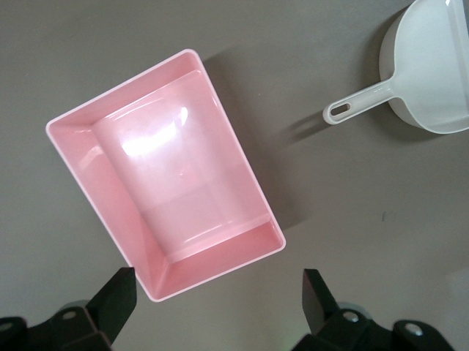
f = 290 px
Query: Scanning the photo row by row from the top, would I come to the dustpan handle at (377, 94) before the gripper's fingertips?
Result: yes
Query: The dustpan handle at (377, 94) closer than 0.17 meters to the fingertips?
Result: no
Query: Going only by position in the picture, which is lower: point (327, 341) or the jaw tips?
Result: point (327, 341)
